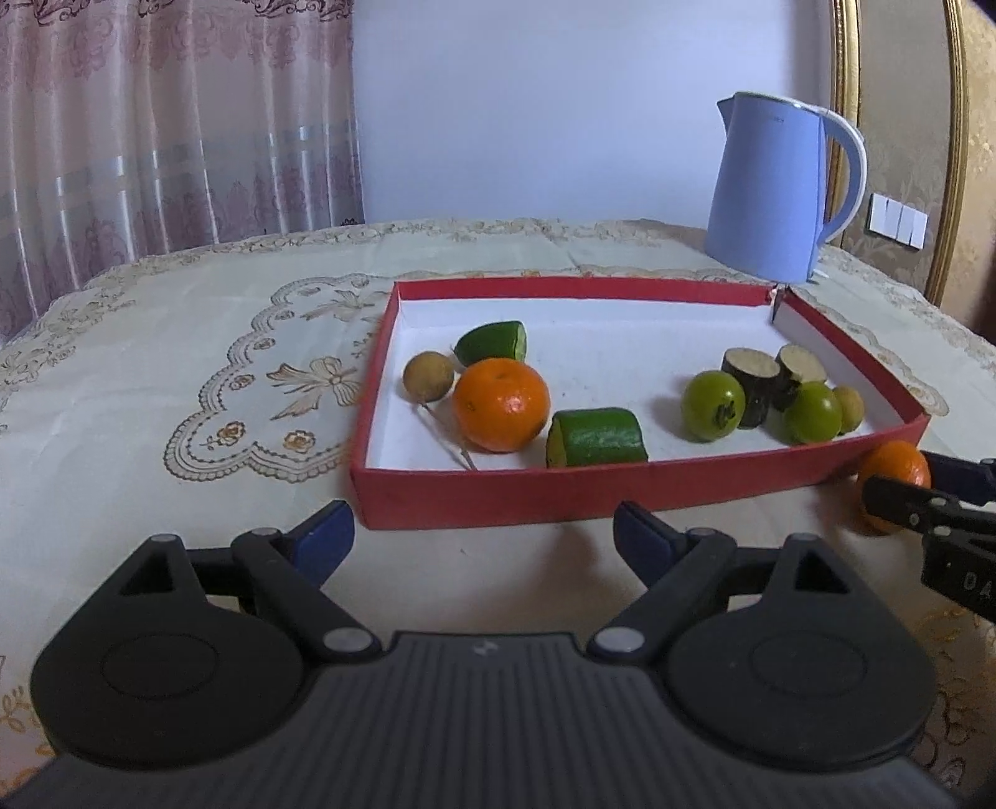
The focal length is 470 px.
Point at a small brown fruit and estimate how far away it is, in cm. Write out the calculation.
Location: (427, 376)
Edges: (421, 404), (436, 352)
Apparent size = sqrt((436 - 421)^2 + (404 - 352)^2) = 54 px
Physical size ≈ 2.9 cm
Depth = focal length * physical size / apparent size = 470 * 2.9 / 54 = 25.2 cm
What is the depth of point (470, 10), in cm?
88.4
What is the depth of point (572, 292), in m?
0.322
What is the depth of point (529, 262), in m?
0.464
